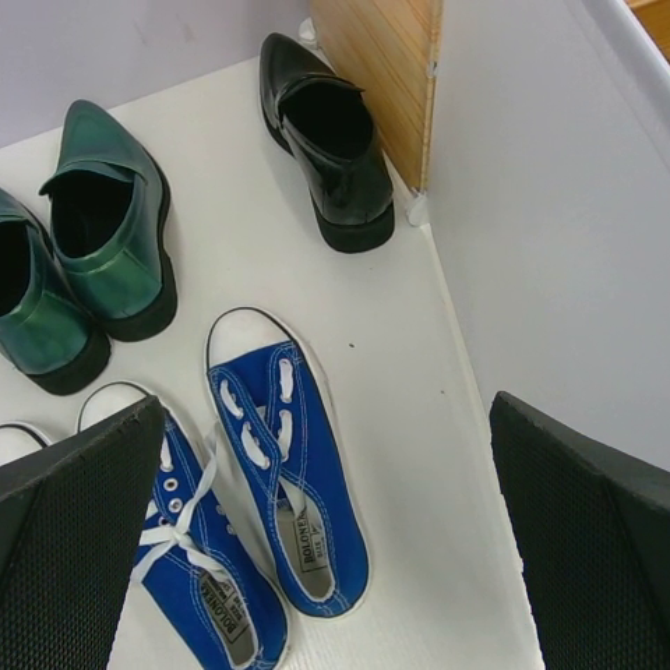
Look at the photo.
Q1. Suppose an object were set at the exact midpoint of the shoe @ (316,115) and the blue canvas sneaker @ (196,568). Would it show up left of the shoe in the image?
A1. Yes.

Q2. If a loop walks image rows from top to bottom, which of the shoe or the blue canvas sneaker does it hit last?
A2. The blue canvas sneaker.

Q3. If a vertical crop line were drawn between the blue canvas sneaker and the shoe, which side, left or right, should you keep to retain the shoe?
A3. Right.

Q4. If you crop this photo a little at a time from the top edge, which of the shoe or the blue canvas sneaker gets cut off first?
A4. The shoe.

